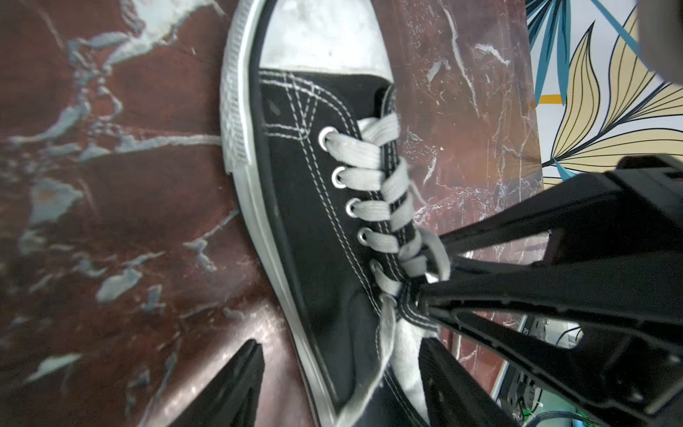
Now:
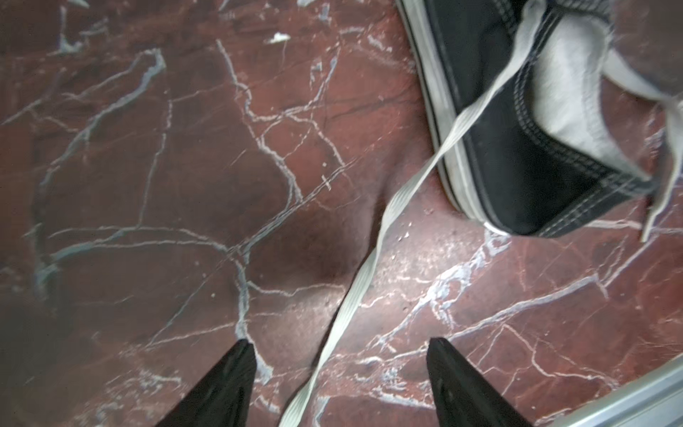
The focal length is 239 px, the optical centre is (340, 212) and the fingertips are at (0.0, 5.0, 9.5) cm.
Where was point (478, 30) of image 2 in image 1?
[343, 296]
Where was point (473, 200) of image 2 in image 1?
out of view
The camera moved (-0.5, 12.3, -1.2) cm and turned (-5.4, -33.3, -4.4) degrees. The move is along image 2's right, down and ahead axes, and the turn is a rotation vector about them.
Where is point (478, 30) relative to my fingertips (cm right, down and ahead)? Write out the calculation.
In image 1: (343, 296)
Lens distortion: small
Corrected for the turn = (343, 296) rotated by (5.4, 33.3, 4.4) degrees = (491, 290)
Shift in y = 290 - 30 = 260 px
Pixels from centre = 290 - 212 = 78 px
Depth = (focal length * move down - pixels from centre * move ahead) / shift = (239 * 12.3 - 78 * (-1.2)) / 260 = (2939.7 - (-93.6)) / 260 = 3033.3 / 260 = 11.7 cm
Right of the camera ≈ 6.8 cm
Down from the camera ≈ -8.4 cm
From the fingertips = (right, down, depth) - fingertips = (6.8, -8.4, 11.7) - (0.0, 5.0, 9.5) = (6.8, -13.4, 2.2) cm
Between the fingers? no
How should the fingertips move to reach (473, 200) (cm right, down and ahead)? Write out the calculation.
In image 1: out of view, so can't triangulate
Estimated depth ≈ 12.9 cm
Right of the camera = (x - centre x) * depth / focal length = (473 - 340) * 12.9 / 239 = 7.2 cm
Down from the camera = (y - centre y) * depth / focal length = (200 - 212) * 12.9 / 239 = -0.6 cm
From the fingertips = (right, down, depth) - fingertips = (7.2, -0.6, 12.9) - (0.0, 5.0, 9.5) = (7.2, -5.6, 3.4) cm
Between the fingers? no
